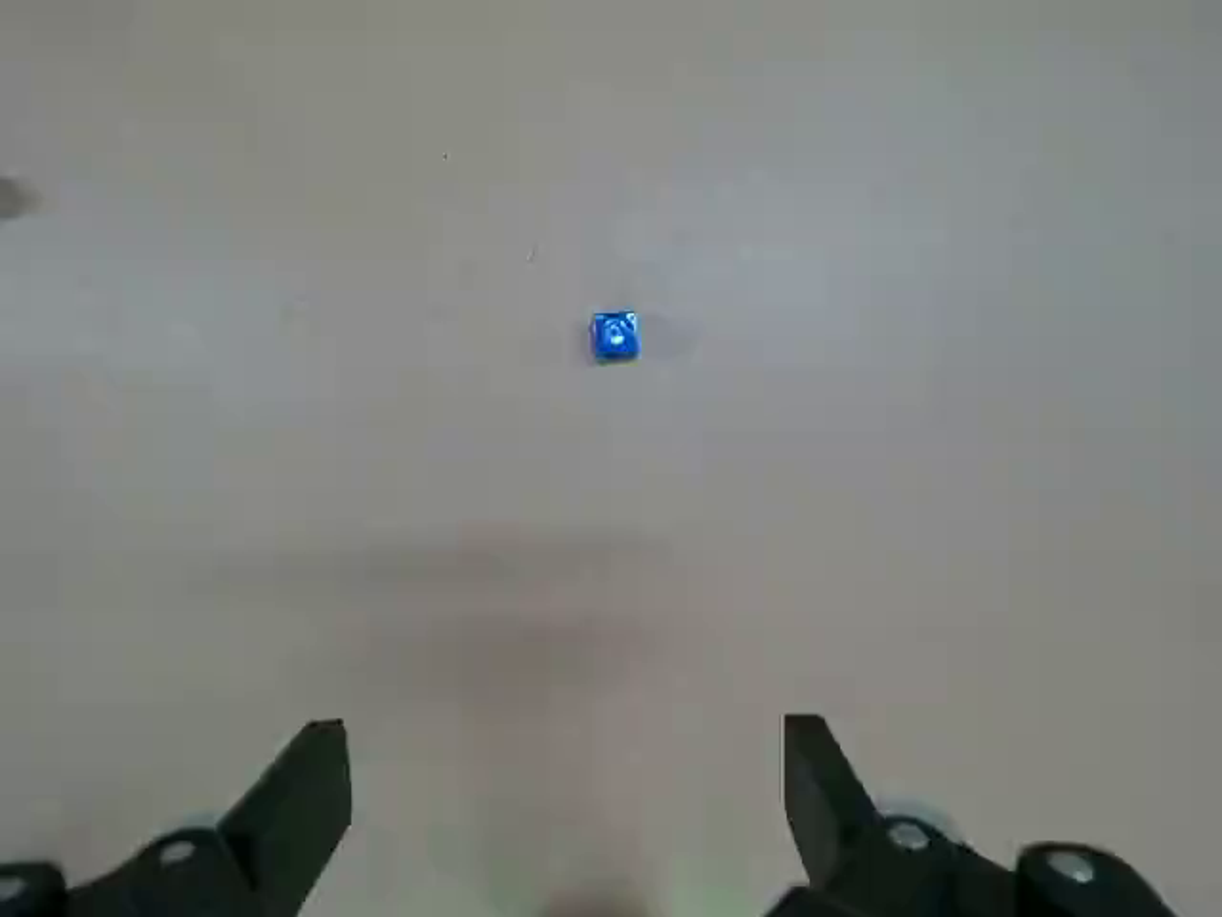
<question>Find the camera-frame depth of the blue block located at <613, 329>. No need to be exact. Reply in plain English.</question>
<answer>The blue block located at <613, 329> is at a depth of 56 cm.</answer>
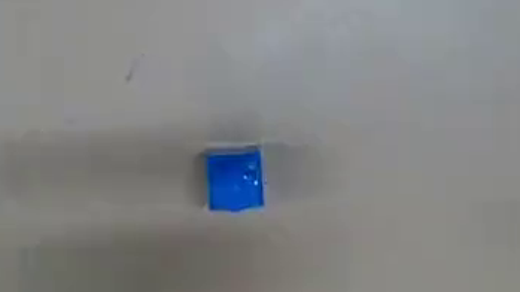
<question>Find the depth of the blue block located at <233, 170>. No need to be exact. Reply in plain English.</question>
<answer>The blue block located at <233, 170> is at a depth of 32 cm.</answer>
